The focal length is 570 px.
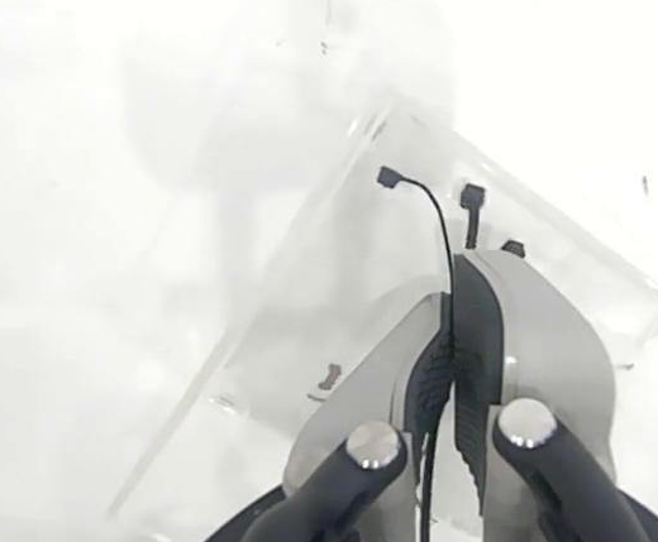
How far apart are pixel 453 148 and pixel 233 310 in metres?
0.064

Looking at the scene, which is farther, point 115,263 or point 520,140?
point 115,263

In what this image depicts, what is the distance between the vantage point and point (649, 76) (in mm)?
111

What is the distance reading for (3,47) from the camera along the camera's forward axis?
0.131 metres

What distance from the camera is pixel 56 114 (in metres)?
0.134

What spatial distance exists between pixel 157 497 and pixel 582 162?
13.8cm

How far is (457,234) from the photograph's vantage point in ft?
0.418

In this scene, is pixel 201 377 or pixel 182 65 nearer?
pixel 182 65

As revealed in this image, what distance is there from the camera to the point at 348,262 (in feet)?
0.438

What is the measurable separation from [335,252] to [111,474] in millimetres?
85

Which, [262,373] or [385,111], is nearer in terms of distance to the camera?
[385,111]

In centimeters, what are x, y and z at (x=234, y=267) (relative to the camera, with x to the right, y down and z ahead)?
(-2.0, 0.0, 13.8)

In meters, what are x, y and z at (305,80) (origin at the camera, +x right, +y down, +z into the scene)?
(-0.003, -0.040, 0.123)

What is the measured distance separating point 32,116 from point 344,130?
64 mm

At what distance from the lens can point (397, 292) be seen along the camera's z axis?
13.4 centimetres

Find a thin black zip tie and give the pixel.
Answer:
(448, 239)

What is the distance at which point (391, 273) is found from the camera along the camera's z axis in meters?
0.133

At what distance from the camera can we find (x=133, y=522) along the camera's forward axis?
6.44 inches
